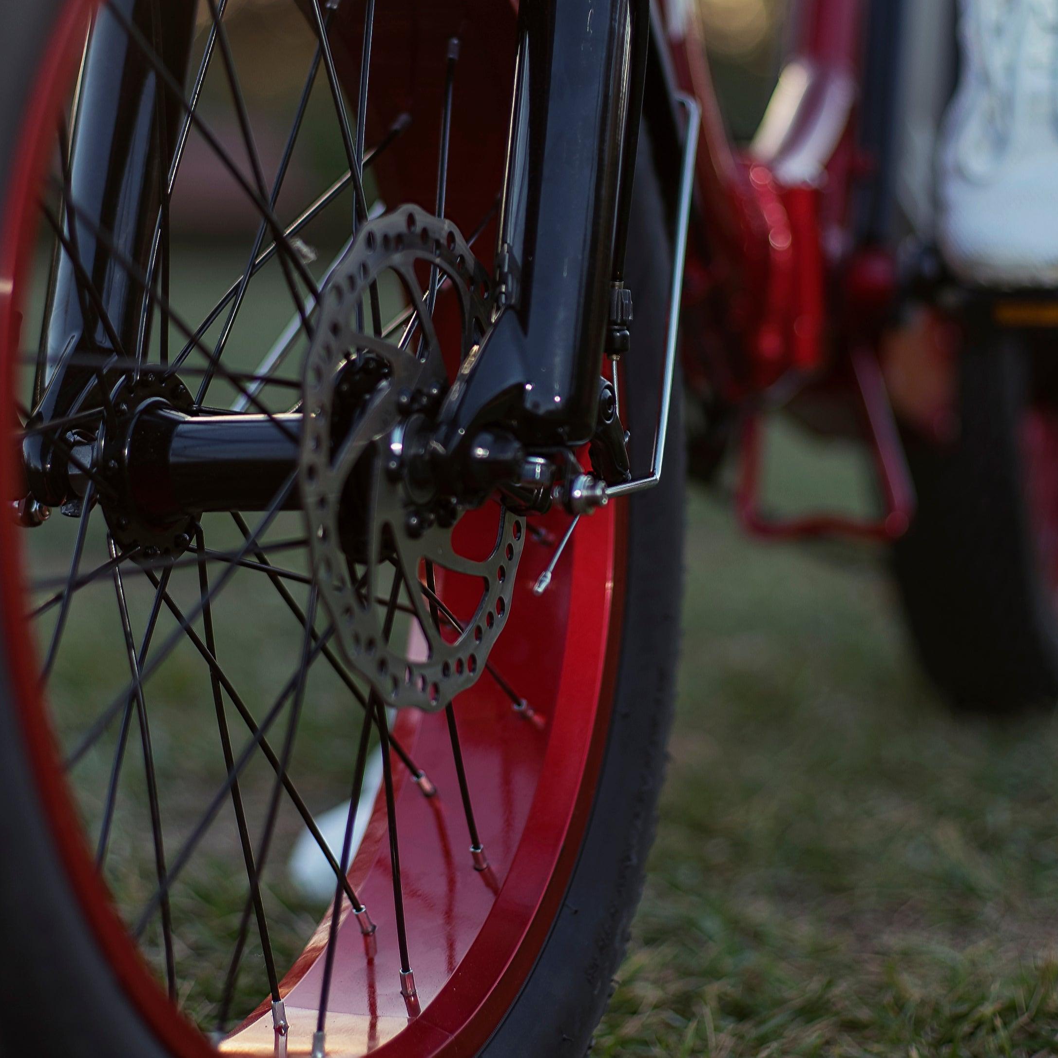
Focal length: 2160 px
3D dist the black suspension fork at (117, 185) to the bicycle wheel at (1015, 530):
63.9 cm
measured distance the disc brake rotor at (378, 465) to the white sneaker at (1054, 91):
45.5 cm
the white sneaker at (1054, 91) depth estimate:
98.1 cm
